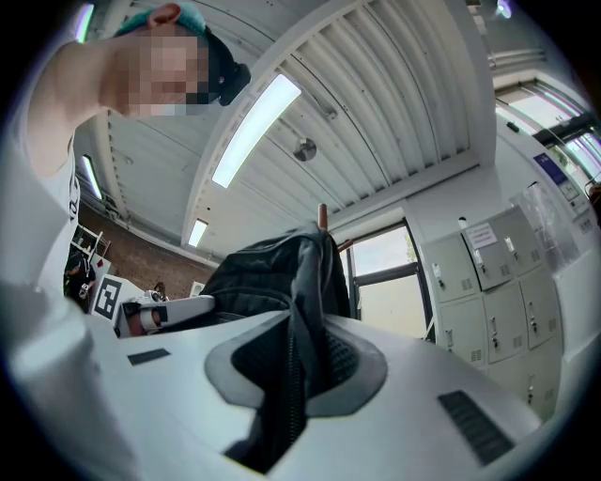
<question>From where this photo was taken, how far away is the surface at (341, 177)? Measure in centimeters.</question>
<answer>roughly 169.9 cm</answer>
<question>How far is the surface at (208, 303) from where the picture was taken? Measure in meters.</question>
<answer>roughly 0.165 m</answer>
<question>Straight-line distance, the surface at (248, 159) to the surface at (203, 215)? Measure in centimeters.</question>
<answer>roughly 164.3 cm</answer>
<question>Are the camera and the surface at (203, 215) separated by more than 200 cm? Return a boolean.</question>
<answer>true</answer>
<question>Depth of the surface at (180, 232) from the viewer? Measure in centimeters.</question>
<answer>roughly 295.0 cm</answer>
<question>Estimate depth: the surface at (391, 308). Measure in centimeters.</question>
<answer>roughly 145.8 cm</answer>
